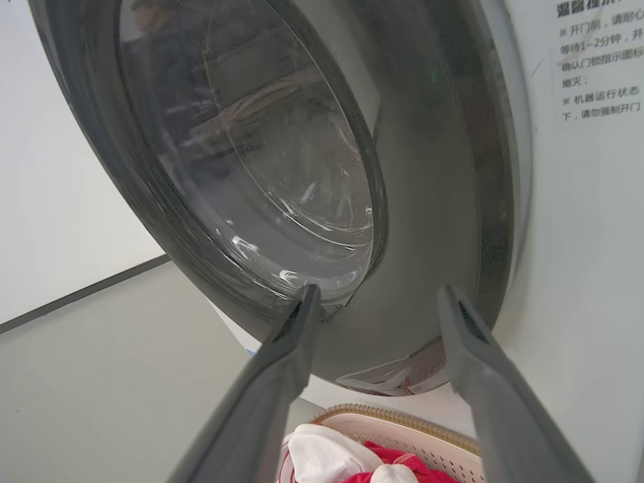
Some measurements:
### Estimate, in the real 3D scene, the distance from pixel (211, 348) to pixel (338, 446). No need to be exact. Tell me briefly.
The real-world distance between pixel (211, 348) and pixel (338, 446) is approximately 67 centimeters.

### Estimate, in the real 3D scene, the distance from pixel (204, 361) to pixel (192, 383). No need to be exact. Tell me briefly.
The real-world distance between pixel (204, 361) and pixel (192, 383) is approximately 7 centimeters.

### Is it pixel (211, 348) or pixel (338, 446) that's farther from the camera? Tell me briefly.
Looking at pixel (211, 348) and pixel (338, 446), the one further back is pixel (211, 348).

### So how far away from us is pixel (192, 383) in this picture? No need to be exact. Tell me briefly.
The camera sees pixel (192, 383) at a depth of 85 centimeters.

